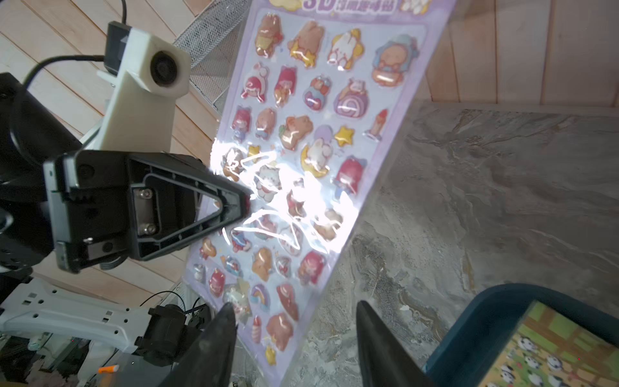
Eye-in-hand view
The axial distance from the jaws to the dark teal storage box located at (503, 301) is 3.5 inches.
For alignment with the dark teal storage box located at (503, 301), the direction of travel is right.
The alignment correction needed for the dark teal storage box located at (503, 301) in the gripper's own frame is 8.2 inches right and 4.1 inches down.
